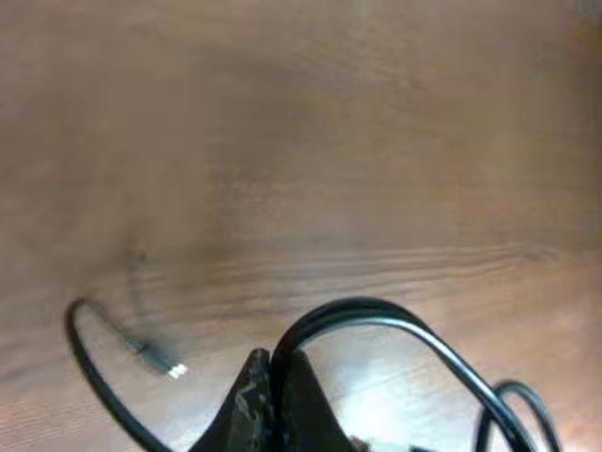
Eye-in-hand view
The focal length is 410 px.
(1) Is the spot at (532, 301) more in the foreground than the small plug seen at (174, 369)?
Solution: no
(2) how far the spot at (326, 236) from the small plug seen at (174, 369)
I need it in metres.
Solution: 0.132
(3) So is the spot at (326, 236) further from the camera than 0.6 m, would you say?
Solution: no
